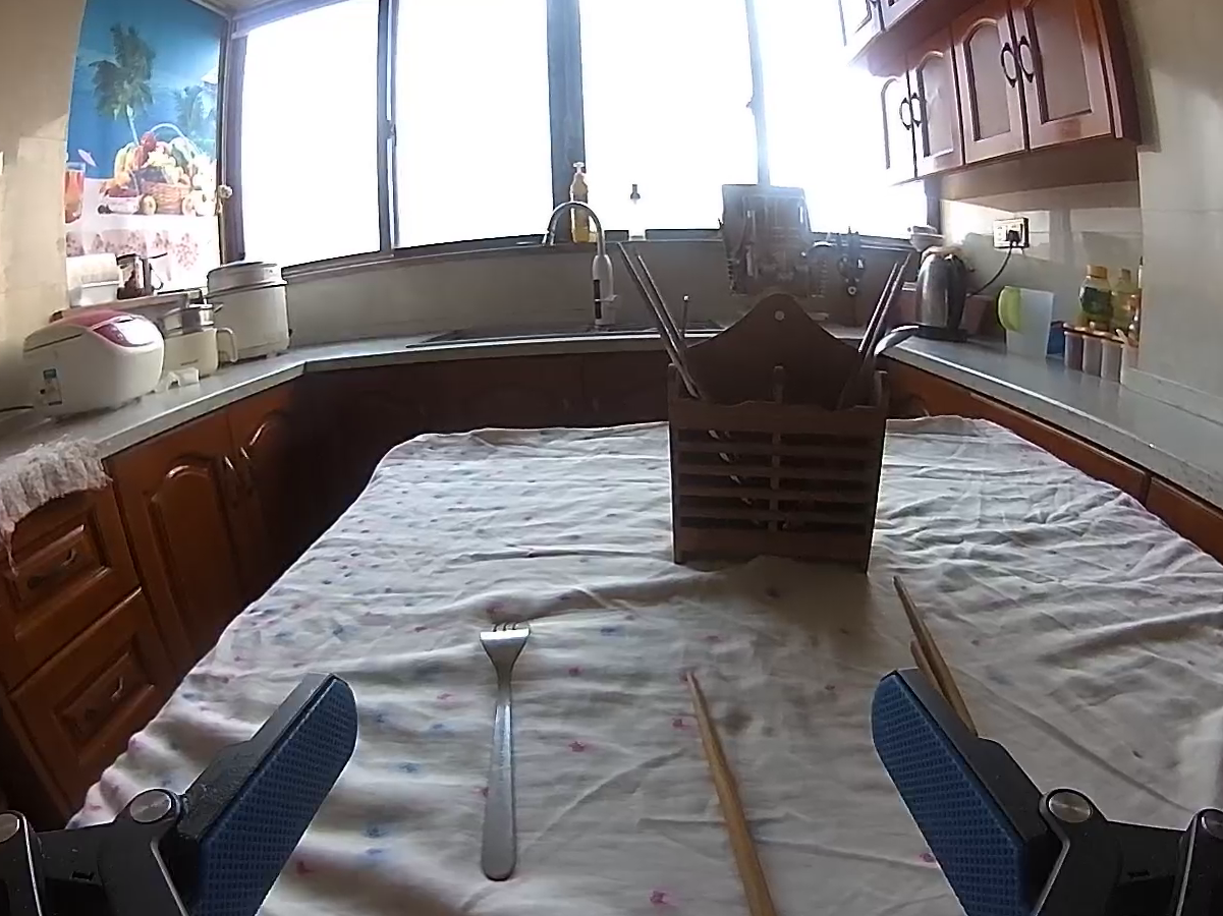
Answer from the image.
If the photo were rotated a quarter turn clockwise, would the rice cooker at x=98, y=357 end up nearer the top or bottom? top
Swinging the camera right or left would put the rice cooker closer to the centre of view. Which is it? left
